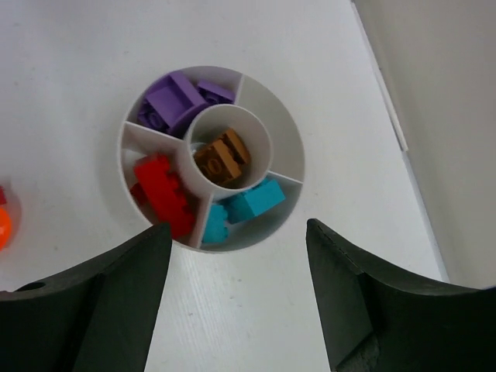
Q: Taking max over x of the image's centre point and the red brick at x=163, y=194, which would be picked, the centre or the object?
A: the centre
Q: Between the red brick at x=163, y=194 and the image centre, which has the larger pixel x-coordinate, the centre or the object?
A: the centre
